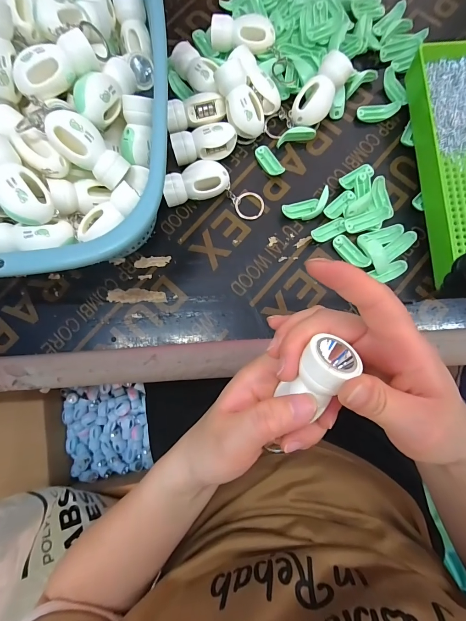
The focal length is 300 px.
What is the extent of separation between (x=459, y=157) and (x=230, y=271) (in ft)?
0.84

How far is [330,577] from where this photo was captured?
23.7 centimetres

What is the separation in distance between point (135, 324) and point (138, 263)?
6.3 cm

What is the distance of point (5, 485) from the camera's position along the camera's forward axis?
29.19 inches

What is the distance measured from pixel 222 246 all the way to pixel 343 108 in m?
0.20

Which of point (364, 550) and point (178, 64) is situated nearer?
point (364, 550)

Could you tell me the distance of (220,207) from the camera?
317mm

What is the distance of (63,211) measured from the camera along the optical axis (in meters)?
0.27

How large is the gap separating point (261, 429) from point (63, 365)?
21.6cm

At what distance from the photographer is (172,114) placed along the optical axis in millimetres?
306

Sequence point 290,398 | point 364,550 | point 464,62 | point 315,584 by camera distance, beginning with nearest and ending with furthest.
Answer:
1. point 290,398
2. point 315,584
3. point 364,550
4. point 464,62

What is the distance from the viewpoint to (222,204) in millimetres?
317

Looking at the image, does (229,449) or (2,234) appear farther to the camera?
(2,234)

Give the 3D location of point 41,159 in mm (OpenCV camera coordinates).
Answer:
(-156, -123, 247)

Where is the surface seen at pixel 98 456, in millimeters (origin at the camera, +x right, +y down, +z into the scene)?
(-378, 412, 857)

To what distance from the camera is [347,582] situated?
23.0 cm

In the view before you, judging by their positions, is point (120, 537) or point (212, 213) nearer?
point (120, 537)

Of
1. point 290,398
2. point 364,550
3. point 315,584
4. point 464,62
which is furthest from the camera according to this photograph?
point 464,62

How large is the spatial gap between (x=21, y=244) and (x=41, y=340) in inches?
3.90

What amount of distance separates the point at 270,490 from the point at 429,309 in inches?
9.31

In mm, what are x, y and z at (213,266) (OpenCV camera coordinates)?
(-20, -44, 308)

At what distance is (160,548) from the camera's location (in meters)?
0.25

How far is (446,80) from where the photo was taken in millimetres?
307
